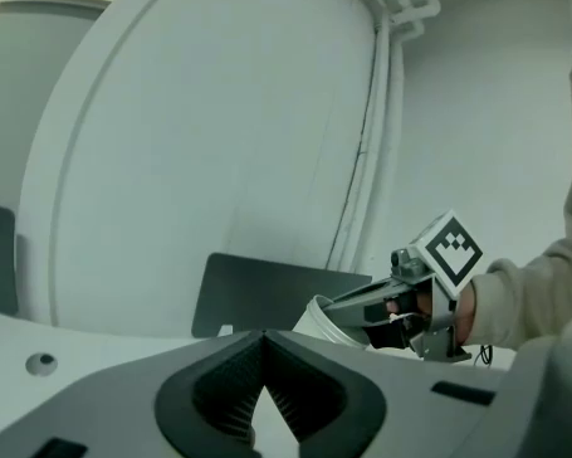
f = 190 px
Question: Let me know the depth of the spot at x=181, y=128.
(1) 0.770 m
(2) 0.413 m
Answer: 2

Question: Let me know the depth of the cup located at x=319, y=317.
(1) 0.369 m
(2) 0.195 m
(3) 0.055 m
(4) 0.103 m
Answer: 2

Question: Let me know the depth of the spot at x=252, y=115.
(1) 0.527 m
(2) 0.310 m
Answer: 1

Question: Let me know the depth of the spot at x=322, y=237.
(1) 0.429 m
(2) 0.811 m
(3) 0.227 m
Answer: 2

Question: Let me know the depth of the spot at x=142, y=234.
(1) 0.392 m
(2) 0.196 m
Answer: 1

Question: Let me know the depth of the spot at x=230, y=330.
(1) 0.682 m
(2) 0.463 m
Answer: 2

